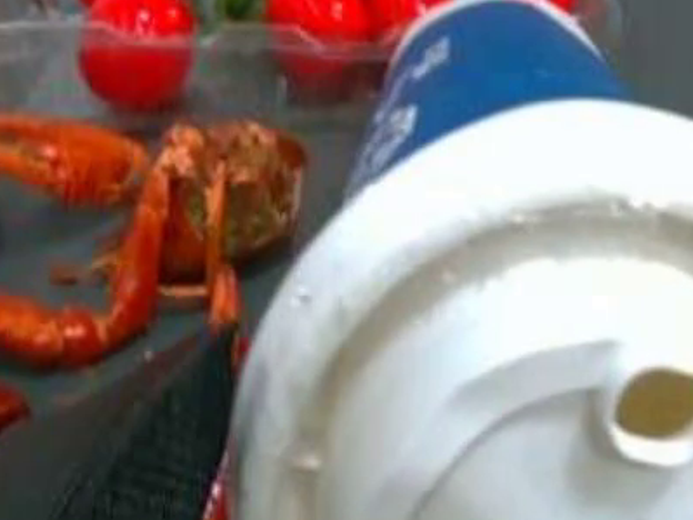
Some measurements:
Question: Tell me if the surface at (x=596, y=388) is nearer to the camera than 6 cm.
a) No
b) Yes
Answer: a

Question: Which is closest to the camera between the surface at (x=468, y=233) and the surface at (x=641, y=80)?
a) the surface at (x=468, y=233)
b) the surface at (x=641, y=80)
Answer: a

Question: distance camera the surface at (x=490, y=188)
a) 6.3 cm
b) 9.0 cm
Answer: b

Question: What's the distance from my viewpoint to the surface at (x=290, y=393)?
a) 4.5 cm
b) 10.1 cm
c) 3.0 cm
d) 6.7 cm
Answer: b

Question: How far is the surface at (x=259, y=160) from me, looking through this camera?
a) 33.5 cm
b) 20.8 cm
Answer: b

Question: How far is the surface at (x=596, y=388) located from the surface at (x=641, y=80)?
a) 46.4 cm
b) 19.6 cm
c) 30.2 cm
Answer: b

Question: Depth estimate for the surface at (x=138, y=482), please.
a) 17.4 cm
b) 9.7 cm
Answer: b

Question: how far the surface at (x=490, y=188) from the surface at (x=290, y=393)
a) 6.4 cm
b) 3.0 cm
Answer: b

